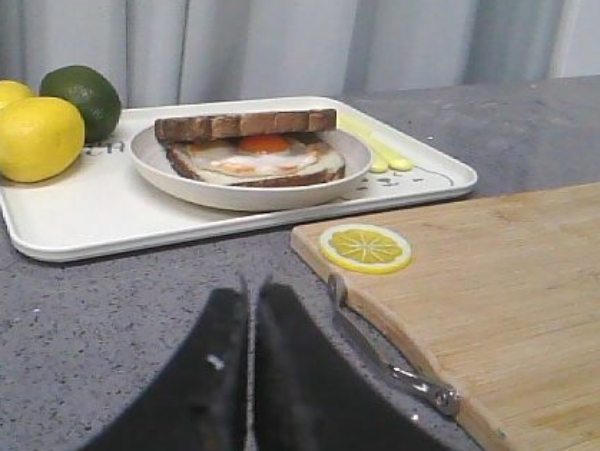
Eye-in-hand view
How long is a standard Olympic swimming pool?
A standard Olympic swimming pool is 50 metres long.

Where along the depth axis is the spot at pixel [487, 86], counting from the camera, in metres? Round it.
0.93 meters

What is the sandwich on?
A round plate on a tray

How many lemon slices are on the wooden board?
Just one

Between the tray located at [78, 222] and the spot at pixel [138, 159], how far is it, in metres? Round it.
0.07 meters

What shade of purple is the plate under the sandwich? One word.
White

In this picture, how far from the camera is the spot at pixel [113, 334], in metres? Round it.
0.38 meters

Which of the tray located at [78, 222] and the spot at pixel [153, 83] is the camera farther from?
The spot at pixel [153, 83]

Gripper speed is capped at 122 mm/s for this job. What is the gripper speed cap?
The gripper speed is capped at 122 mm/s.

